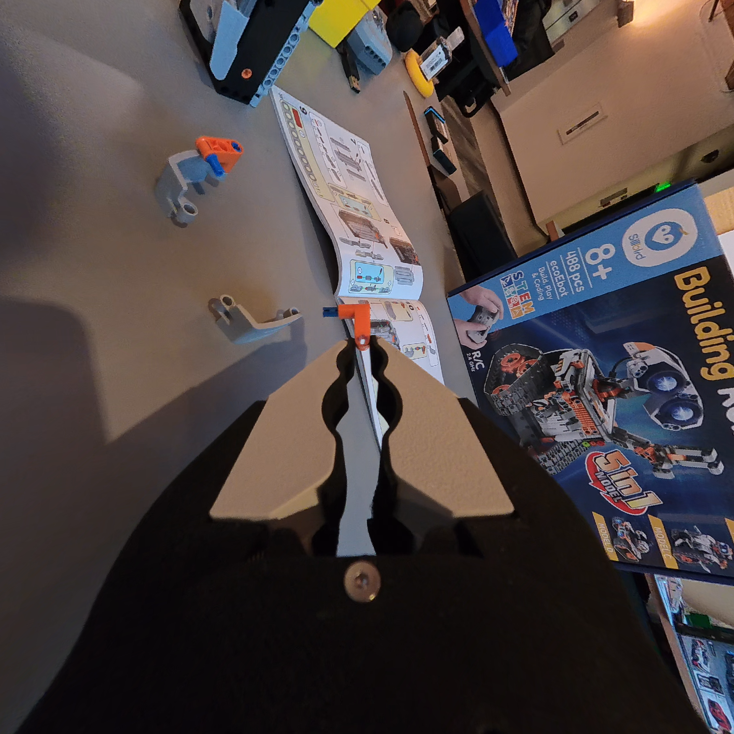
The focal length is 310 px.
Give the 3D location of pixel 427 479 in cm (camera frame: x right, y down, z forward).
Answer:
(1.4, 2.6, 7.1)

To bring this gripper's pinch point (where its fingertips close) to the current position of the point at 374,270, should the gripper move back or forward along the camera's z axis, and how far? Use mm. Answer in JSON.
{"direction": "forward", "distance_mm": 103}

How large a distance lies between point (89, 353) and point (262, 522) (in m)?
0.11

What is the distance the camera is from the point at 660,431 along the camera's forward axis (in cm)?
26.7

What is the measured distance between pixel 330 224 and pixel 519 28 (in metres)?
2.88

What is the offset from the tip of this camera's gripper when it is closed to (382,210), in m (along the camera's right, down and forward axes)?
(0.017, -0.145, 0.158)

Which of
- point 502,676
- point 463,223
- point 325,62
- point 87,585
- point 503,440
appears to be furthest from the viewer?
point 463,223

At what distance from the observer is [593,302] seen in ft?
0.95

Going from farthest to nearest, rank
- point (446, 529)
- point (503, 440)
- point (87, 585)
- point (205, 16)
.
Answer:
point (205, 16)
point (87, 585)
point (503, 440)
point (446, 529)

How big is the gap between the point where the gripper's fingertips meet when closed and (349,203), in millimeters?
174

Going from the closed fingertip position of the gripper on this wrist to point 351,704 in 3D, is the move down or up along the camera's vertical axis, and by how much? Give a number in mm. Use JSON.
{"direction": "down", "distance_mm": 56}

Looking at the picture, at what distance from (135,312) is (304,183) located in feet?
0.53

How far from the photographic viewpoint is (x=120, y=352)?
0.421ft

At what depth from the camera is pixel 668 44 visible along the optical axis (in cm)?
489.4

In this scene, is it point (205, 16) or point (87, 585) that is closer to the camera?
point (87, 585)

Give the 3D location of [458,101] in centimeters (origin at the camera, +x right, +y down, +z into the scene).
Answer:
(72.7, -210.1, 243.7)

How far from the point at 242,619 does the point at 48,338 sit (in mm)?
128

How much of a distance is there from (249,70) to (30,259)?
178 millimetres

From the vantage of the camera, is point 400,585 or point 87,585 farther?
point 87,585

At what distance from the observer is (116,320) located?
0.13 metres

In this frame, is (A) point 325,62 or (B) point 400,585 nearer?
(B) point 400,585

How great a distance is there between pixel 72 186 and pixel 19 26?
0.07 metres

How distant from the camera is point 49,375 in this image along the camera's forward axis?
111mm

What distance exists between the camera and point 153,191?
0.15m

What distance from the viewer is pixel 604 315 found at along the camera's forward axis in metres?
0.28

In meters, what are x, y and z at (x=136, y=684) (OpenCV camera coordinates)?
(-0.030, 0.041, 0.040)

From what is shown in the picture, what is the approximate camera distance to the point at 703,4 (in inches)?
182.17
